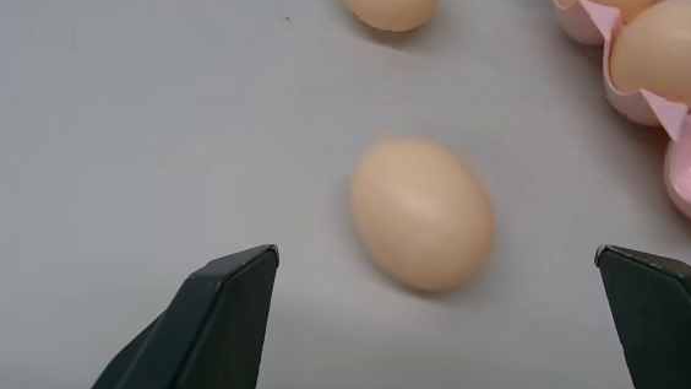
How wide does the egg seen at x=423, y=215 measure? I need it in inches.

1.9 inches

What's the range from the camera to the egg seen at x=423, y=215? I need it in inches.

5.1 inches

